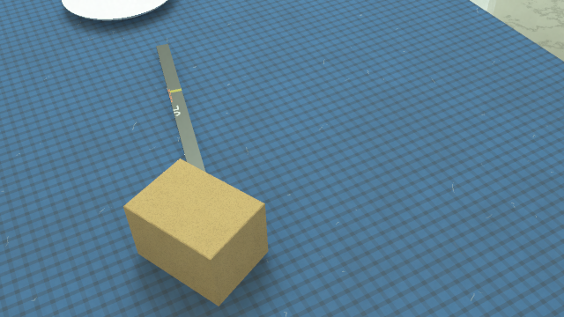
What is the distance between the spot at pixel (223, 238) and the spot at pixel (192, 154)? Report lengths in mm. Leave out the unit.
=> 181
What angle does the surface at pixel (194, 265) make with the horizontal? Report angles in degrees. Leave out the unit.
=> 90
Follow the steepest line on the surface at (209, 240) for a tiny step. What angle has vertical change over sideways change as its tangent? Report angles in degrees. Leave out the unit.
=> 0
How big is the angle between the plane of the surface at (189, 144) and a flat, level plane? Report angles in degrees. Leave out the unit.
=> 0
